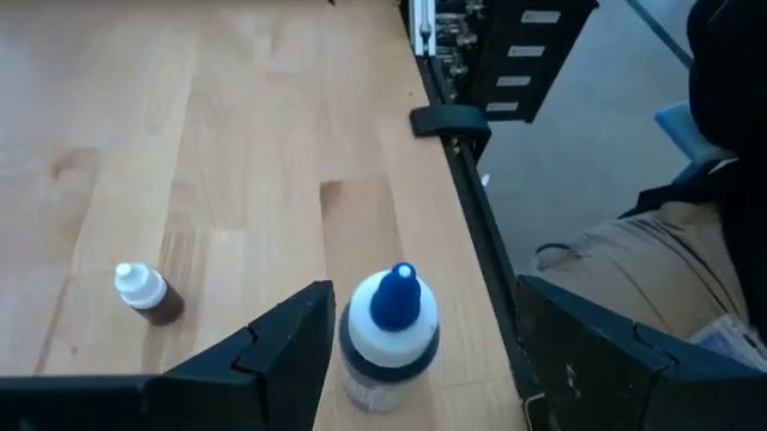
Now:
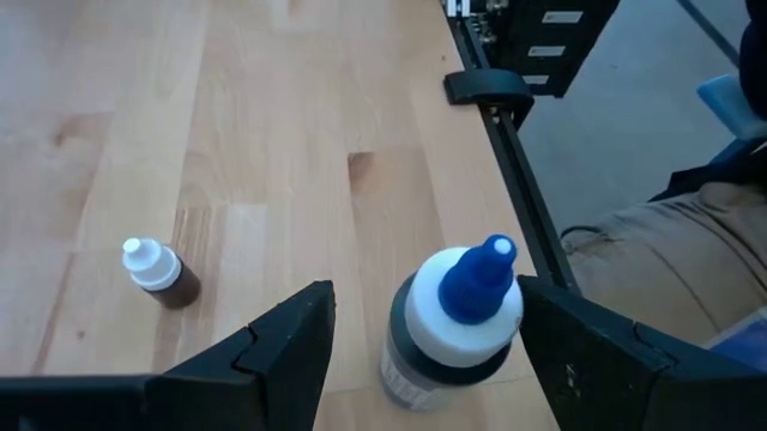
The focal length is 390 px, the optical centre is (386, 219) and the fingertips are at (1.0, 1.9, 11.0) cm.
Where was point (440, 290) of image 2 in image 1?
[370, 306]
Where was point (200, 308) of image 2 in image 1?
[183, 324]
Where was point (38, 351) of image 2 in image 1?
[36, 366]
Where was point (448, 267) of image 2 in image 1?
[375, 288]
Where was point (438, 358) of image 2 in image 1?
[374, 361]
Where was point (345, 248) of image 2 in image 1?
[316, 267]
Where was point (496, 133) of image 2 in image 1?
[456, 162]
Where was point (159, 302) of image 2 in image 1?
[146, 319]
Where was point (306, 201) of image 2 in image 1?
[281, 226]
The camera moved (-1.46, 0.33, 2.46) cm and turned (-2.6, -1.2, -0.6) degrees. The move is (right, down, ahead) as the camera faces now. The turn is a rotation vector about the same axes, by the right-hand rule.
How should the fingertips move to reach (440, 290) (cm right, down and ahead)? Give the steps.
Same point in image 1: (370, 306)
Lens distortion: small
Without the rotation = (370, 306) rotated by (2.6, 1.2, 0.6) degrees = (377, 287)
Parallax in x = 377 - 440 = -63 px
Pixels from centre = 377 - 386 = -9 px
Depth = (focal length × move right - pixels from centre × move ahead) / parallax = (390 × (-1.46) - (-9) × 2.46) / (-63) = (-569.4 - (-22.14)) / (-63) = -547.26 / (-63) = 8.7 cm
Right of the camera = (x - centre x) × depth / focal length = (440 - 386) × 8.7 / 390 = 1.2 cm
Down from the camera = (y - centre y) × depth / focal length = (290 - 219) × 8.7 / 390 = 1.6 cm
From the fingertips = (right, down, depth) - fingertips = (1.2, 1.6, 8.7) - (1.0, 1.9, 11.0) = (0.2, -0.3, -2.3) cm
If I closed now, would that point be between the fingertips? maybe
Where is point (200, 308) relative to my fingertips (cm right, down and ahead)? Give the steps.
Same point in image 1: (183, 324)
Lens distortion: small
Without the rotation = (183, 324) rotated by (2.6, 1.2, 0.6) degrees = (194, 302)
Parallax in x = 194 - 200 = -6 px, too small to triangulate
Depth ≈ 17.9 cm
Right of the camera = (x - centre x) × depth / focal length = (200 - 386) × 17.9 / 390 = -8.5 cm
Down from the camera = (y - centre y) × depth / focal length = (308 - 219) × 17.9 / 390 = 4.1 cm
From the fingertips = (right, down, depth) - fingertips = (-8.5, 4.1, 17.9) - (1.0, 1.9, 11.0) = (-9.5, 2.2, 6.9) cm
If I closed now, would that point be between the fingertips? no
